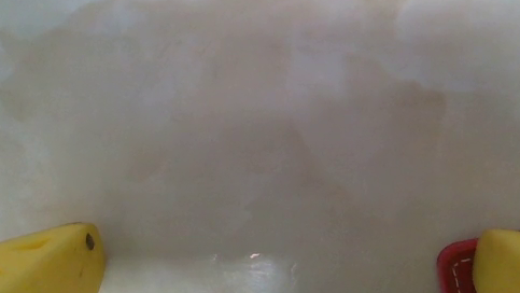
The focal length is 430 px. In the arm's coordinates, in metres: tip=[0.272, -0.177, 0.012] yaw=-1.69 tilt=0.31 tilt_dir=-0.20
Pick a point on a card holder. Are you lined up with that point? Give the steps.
Card holder: at (454, 278)
Going straight down, the gripper lands at: (289, 243)
Gap right in the image ≈ 0.037 m
Gap up in the image ≈ -0.008 m
Image right, in the arm's axes = (cos(yaw), sin(yaw)) = (cos(-1.69), sin(-1.69)) = (-0.119, -0.993)
Image up, in the arm's axes = (-sin(yaw), cos(yaw)) = (0.993, -0.119)
Move = gap right * image right + gap up * image up = 0.037 * (-0.119, -0.993) + (-0.008) * (0.993, -0.119) = (-0.012, -0.036) m
Target = tip + move = (0.272, -0.177) + (-0.012, -0.036) = (0.260, -0.213) m
Length of the move = sqrt((-0.012)^2 + (-0.036)^2) = 0.038 m
Lined up (within 0.02 m)? 0.038 >= 0.02, so no
